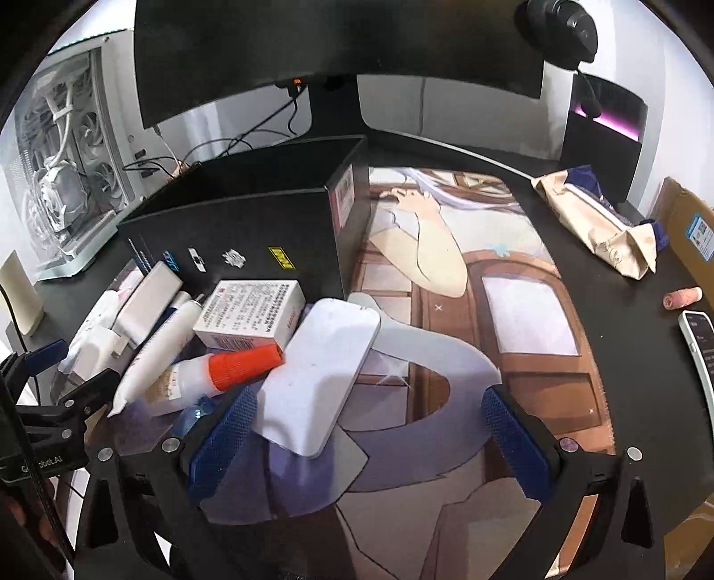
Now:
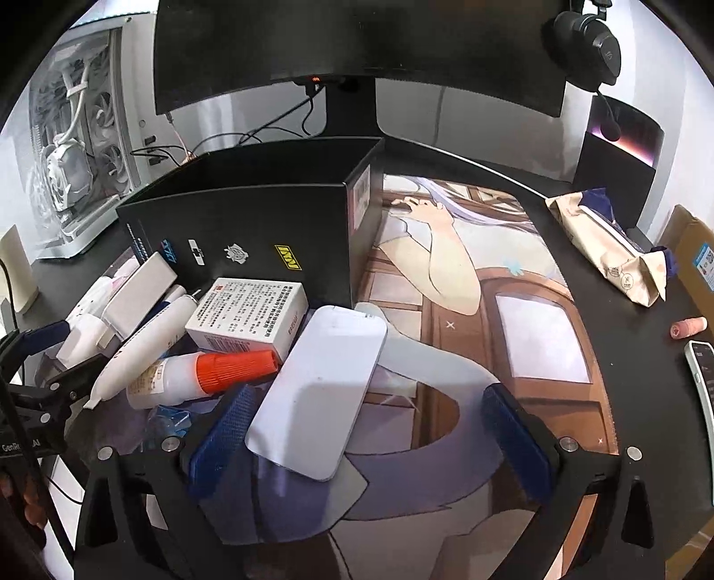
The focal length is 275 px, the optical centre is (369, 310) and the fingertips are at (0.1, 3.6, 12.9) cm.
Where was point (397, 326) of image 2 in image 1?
[388, 312]
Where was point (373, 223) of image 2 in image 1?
[362, 217]
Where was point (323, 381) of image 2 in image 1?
[322, 368]
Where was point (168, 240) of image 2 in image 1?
[169, 251]
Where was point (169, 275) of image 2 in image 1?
[175, 283]
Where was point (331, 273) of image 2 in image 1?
[323, 269]
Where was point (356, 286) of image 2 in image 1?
[348, 279]
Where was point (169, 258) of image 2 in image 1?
[172, 267]
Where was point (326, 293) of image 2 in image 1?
[322, 287]
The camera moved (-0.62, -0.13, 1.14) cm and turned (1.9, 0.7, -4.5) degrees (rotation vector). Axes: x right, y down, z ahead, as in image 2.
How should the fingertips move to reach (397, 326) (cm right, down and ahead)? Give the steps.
Same point in image 1: (388, 312)
Lens distortion: small
Corrected for the turn = (388, 312) rotated by (-1.9, -0.7, 4.5) degrees = (384, 322)
Disparity in x = 384 - 397 = -13 px
Pixels from centre = 384 - 369 = 15 px
Depth = (focal length × move right - pixels from centre × move ahead) / disparity = (275 × (-0.62) - 15 × 1.14) / (-13) = (-170.5 - 17.1) / (-13) = -187.6 / (-13) = 14.4 cm
Right of the camera = (x - centre x) × depth / focal length = (397 - 369) × 14.4 / 275 = 1.5 cm
Down from the camera = (y - centre y) × depth / focal length = (326 - 310) × 14.4 / 275 = 0.8 cm
From the fingertips = (right, down, depth) - fingertips = (1.5, 0.8, 14.4) - (0.1, 3.6, 12.9) = (1.4, -2.8, 1.5) cm
Would closing now pinch that exact spot? no
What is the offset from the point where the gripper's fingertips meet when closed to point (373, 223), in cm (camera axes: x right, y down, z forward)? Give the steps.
Same point in image 1: (362, 217)
Lens distortion: small
Corrected for the turn = (362, 217) rotated by (-1.9, -0.7, 4.5) degrees = (366, 227)
Disparity in x = 366 - 373 = -7 px, too small to triangulate
Depth by eye ≈ 18.9 cm
Right of the camera ≈ 0.3 cm
Down from the camera ≈ -6.2 cm
From the fingertips = (right, down, depth) - fingertips = (0.3, -6.2, 18.9) - (0.1, 3.6, 12.9) = (0.2, -9.8, 6.0) cm
Would closing now pinch that exact spot? no
